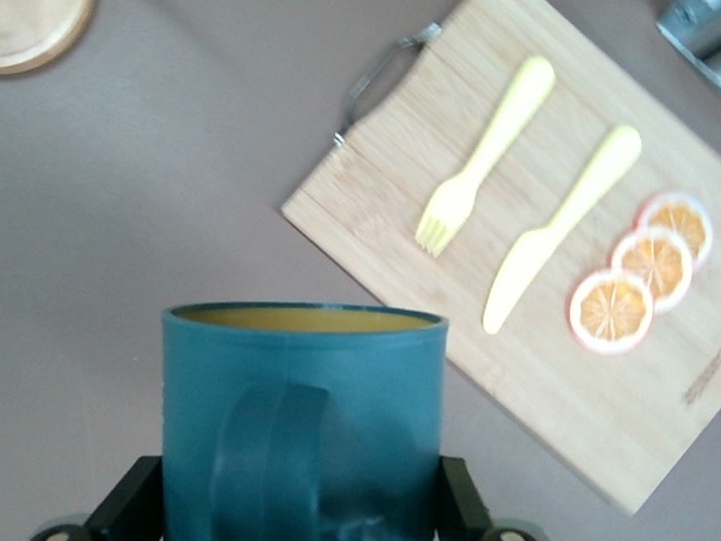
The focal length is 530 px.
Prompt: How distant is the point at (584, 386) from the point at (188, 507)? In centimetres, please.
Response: 33.0 cm

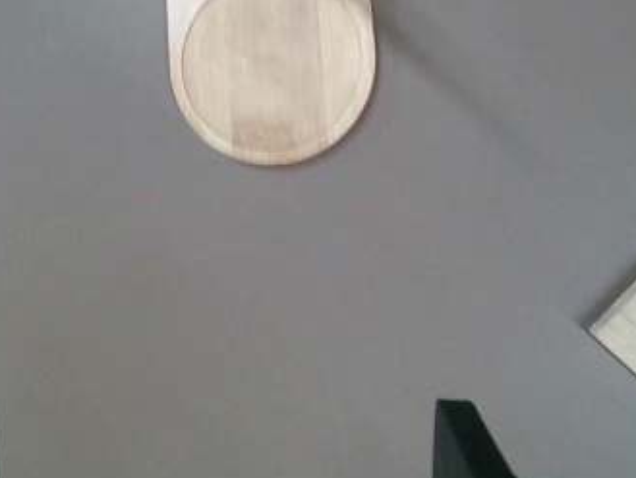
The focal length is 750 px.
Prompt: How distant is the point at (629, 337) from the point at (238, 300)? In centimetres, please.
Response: 24.1 cm

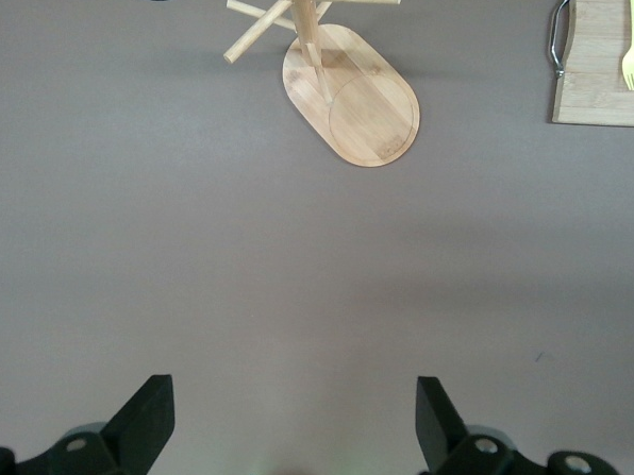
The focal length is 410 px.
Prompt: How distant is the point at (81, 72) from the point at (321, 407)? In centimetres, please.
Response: 63.4 cm

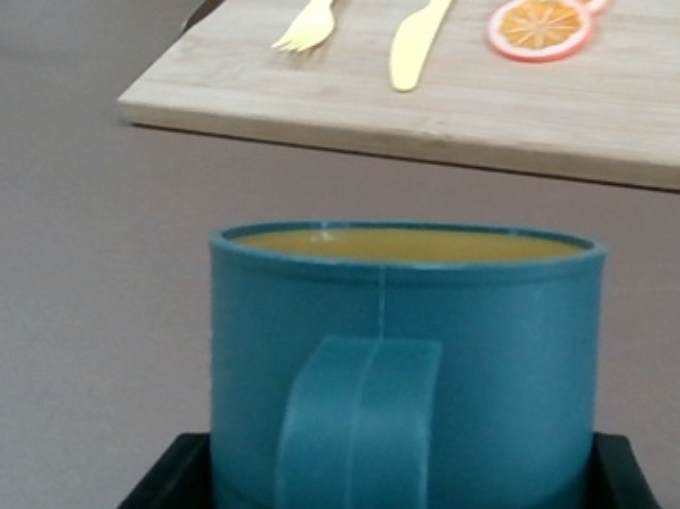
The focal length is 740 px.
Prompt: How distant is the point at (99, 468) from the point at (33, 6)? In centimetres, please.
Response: 42.2 cm

